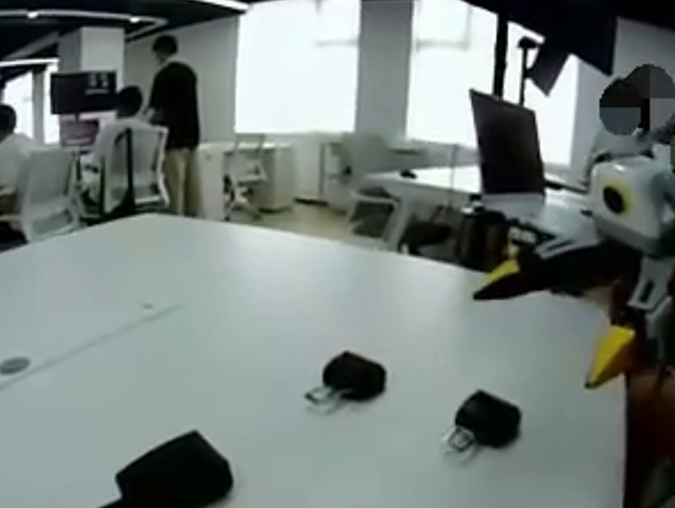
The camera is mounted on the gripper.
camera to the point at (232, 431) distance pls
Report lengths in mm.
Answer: roughly 375 mm
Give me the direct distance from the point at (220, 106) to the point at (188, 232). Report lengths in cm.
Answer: roughly 496.3 cm
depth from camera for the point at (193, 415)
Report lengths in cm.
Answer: roughly 39.1 cm
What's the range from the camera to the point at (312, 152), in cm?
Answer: roughly 498.0 cm
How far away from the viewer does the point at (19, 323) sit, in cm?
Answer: roughly 54.6 cm
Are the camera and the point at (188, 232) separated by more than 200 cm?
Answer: no
